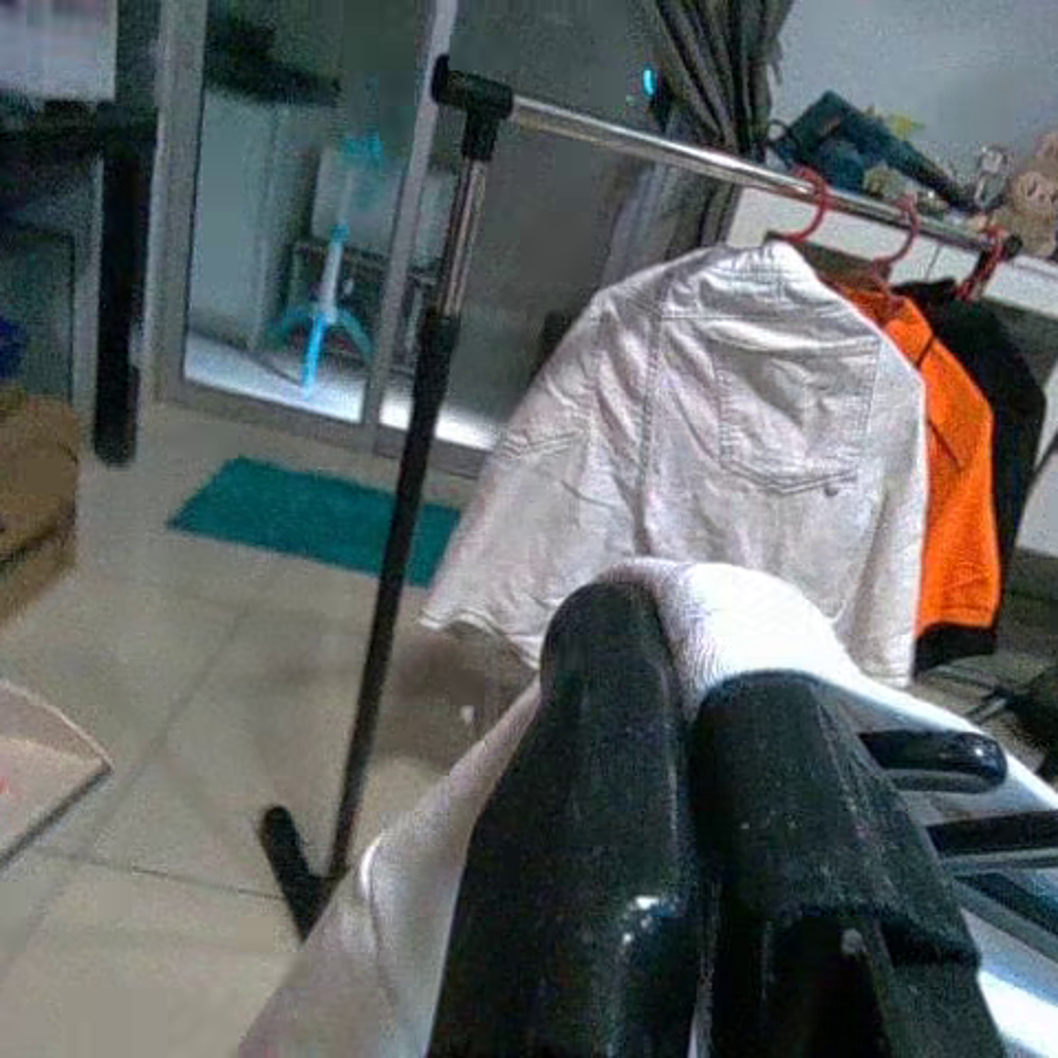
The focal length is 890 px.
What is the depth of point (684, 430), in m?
0.893
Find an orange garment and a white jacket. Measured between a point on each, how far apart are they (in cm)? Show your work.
Orange garment: at (953, 486), depth ≈ 89.9 cm
White jacket: at (726, 439), depth ≈ 88.4 cm
Difference in the image plane ≈ 23.6 cm
Depth difference = 89.9 - 88.4 = 1.5 cm
Distance = √(difference in the image plane² + depth difference²) = √(23.6² + 1.5²) = 23.6 cm
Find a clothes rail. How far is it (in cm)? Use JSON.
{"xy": [768, 179], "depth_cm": 78.0}
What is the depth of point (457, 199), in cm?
66.2
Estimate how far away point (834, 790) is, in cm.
6.4
